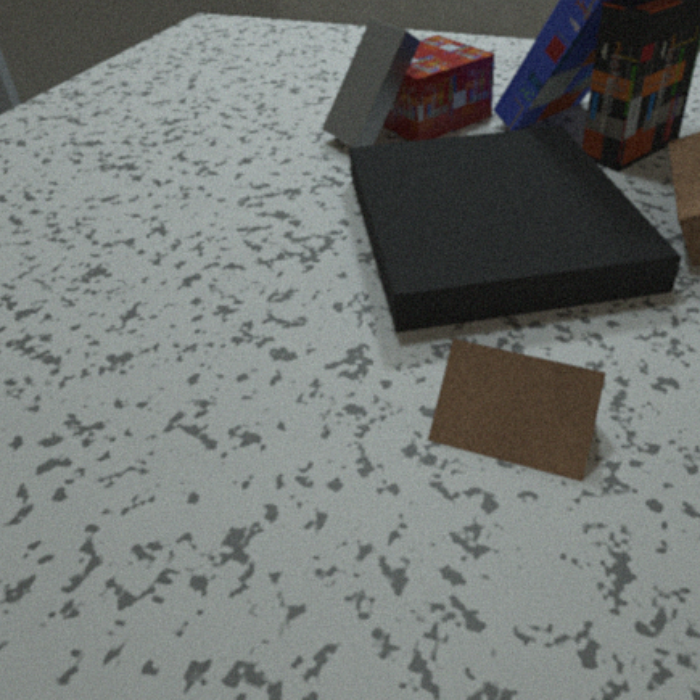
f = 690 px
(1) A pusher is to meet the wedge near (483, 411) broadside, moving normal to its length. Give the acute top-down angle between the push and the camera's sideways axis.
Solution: 62 deg
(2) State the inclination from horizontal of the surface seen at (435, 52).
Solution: 0 deg
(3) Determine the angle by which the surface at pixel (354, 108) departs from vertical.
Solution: 36 deg
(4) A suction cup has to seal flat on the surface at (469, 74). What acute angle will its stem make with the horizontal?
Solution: 0 deg
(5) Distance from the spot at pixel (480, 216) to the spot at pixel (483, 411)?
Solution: 16.7 centimetres
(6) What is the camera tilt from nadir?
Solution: 49 deg
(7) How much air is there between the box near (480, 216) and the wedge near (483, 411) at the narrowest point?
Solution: 5.2 centimetres
